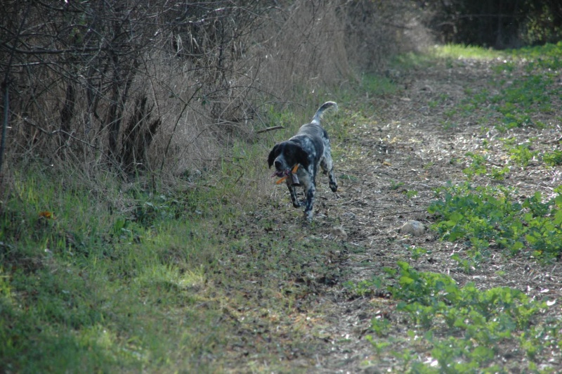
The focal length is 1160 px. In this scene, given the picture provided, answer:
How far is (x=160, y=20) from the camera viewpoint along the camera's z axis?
1314 centimetres

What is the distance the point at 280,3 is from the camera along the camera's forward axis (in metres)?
20.3

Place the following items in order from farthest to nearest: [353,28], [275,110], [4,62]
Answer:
[353,28]
[275,110]
[4,62]

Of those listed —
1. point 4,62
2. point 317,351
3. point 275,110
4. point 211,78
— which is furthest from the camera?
point 275,110

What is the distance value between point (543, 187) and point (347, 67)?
1166 cm

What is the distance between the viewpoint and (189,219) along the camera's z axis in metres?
11.1

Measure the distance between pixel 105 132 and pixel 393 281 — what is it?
14.7 feet

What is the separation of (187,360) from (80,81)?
536 centimetres

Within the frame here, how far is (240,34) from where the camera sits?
1588cm

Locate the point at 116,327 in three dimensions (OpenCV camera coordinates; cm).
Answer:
(-102, 87, 724)

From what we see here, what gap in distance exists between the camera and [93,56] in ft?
36.0

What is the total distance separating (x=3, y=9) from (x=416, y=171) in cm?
649

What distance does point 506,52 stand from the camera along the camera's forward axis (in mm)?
37937

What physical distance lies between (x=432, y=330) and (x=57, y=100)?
18.8ft

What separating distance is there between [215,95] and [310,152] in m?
3.22

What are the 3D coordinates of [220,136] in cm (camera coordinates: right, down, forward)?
(-79, -66, 1520)

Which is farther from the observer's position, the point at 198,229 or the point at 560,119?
the point at 560,119

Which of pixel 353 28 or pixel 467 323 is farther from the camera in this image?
pixel 353 28

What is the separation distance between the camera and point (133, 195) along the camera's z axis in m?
11.6

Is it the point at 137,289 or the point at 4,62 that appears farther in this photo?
the point at 4,62

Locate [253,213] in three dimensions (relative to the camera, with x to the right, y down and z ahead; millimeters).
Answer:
(-281, 267, 11789)

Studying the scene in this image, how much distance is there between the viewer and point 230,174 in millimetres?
13258

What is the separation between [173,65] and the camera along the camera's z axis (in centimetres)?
1392
